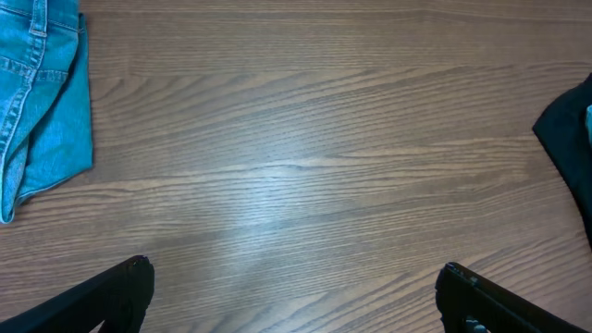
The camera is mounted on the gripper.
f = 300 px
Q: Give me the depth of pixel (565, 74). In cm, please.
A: Roughly 52.9 centimetres from the viewpoint.
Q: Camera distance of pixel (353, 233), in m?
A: That's 0.377 metres.
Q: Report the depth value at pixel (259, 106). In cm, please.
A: Approximately 38.4 centimetres.
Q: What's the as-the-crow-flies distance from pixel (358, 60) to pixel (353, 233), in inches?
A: Just about 9.6 inches.
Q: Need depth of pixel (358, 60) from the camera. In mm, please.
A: Pixel (358, 60) sits about 434 millimetres away.
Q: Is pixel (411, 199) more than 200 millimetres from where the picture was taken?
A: Yep
